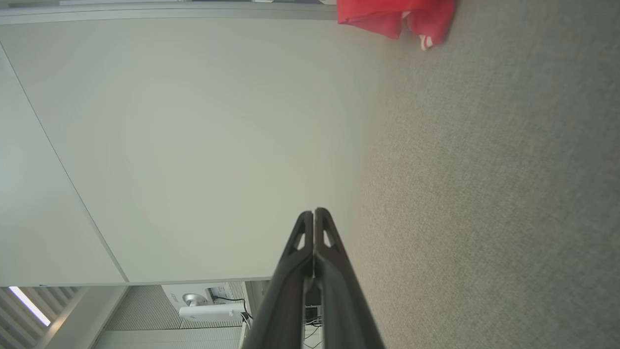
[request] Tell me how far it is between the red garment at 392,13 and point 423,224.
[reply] 19.4 centimeters
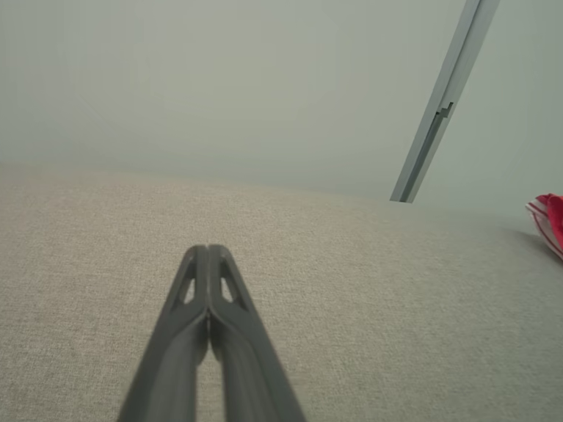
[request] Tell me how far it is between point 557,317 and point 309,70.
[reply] 60.6 centimeters
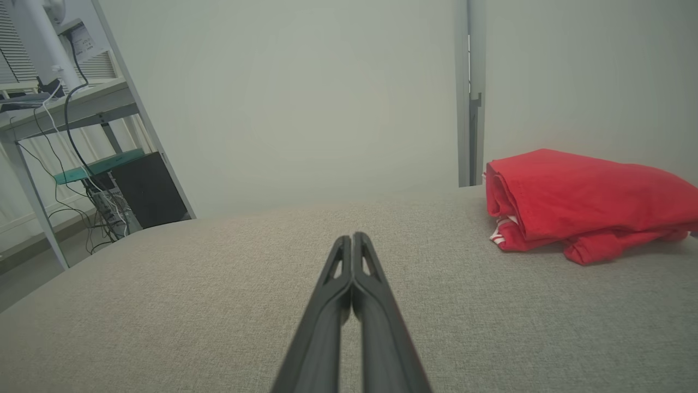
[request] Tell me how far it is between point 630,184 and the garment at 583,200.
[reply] 5.2 centimeters
